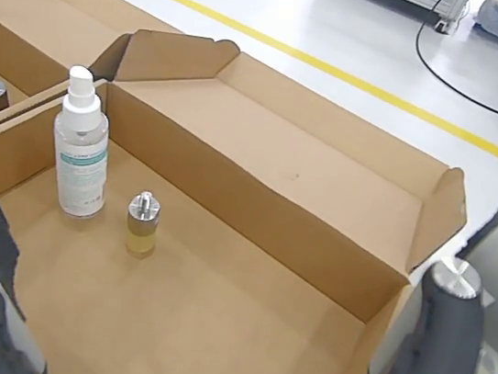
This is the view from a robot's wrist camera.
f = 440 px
Does a 70 millimetres opening suffice to grasp the bottle @ (83, 161) across its width?
Yes.
Give me the direct distance from the fitting @ (143, 225) to the bottle @ (83, 161). (Unit: millimeters)
70 millimetres.
Camera-to-fitting @ (143, 225) range? (Unit: millimeters)
351 millimetres.
Depth estimate for the bottle @ (83, 161), please. (Unit: millimeters)
346 millimetres.
